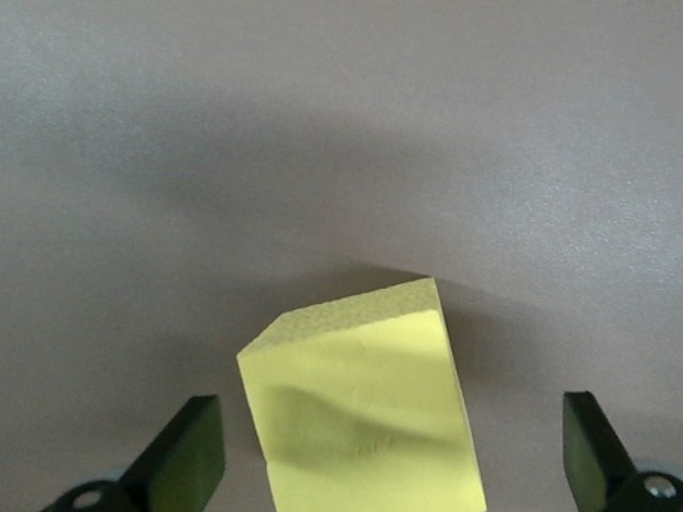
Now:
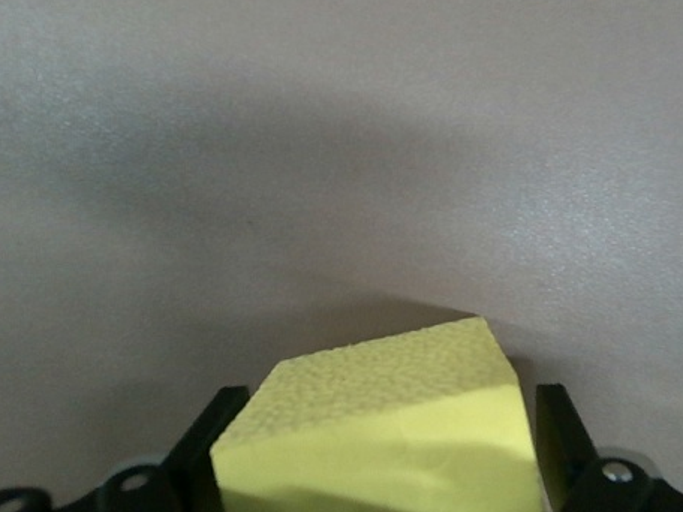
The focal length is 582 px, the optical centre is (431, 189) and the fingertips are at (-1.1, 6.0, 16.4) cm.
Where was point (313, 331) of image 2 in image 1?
[308, 291]
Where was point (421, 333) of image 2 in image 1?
[387, 289]
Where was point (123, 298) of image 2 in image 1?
[165, 268]
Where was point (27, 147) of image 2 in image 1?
[93, 157]
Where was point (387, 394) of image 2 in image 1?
[353, 321]
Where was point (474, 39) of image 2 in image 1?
[423, 69]
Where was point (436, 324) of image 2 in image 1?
[399, 283]
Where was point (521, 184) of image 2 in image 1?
[461, 178]
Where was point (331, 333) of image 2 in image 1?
[321, 292]
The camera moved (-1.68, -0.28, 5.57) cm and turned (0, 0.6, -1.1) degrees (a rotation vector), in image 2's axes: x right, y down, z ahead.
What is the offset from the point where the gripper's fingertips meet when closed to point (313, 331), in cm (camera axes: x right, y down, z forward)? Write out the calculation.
In image 1: (308, 291)
Lens distortion: small
Without the rotation = (308, 291) rotated by (0, -0.6, 1.1) degrees = (300, 289)
Shift in y = 289 - 331 = -42 px
Pixels from centre = 289 - 189 = 100 px
Depth = (focal length × move down - pixels from centre × move ahead) / shift = (582 × (-0.28) - 100 × 5.57) / (-42) = (-162.96 - 557) / (-42) = -719.96 / (-42) = 17.1 cm
Right of the camera = (x - centre x) × depth / focal length = (313 - 431) × 17.1 / 582 = -3.5 cm
Down from the camera = (y - centre y) × depth / focal length = (331 - 189) × 17.1 / 582 = 4.2 cm
Offset = (right, down, depth) - fingertips = (-3.5, 4.2, 17.1) - (-1.1, 6.0, 16.4) = (-2.4, -1.8, 0.7) cm
Between the fingers? maybe
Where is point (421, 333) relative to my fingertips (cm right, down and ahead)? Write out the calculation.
In image 1: (387, 289)
Lens distortion: small
Without the rotation = (387, 289) rotated by (0, -0.6, 1.1) degrees = (379, 288)
Shift in y = 288 - 333 = -45 px
Pixels from centre = 288 - 189 = 99 px
Depth = (focal length × move down - pixels from centre × move ahead) / shift = (582 × (-0.28) - 99 × 5.57) / (-45) = (-162.96 - 551.43) / (-45) = -714.39 / (-45) = 15.9 cm
Right of the camera = (x - centre x) × depth / focal length = (421 - 431) × 15.9 / 582 = -0.3 cm
Down from the camera = (y - centre y) × depth / focal length = (333 - 189) × 15.9 / 582 = 3.9 cm
Offset = (right, down, depth) - fingertips = (-0.3, 3.9, 15.9) - (-1.1, 6.0, 16.4) = (0.8, -2.1, -0.5) cm
Between the fingers? no
